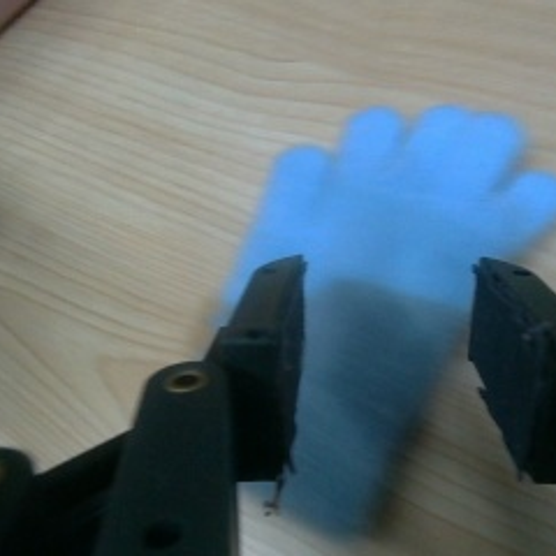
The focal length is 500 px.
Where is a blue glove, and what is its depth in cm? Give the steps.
Position in the image: (392, 209)
Edge pixels: (255, 224), (451, 348)
Apparent size = sqrt((451 - 255)^2 + (348 - 224)^2) = 232 px
Actual size: about 6.9 cm
Distance from the camera = focal length * actual size / apparent size = 500 * 6.9 / 232 = 14.9 cm
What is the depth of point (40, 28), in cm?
22.7
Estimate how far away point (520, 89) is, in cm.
17.0
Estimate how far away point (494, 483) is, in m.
0.120
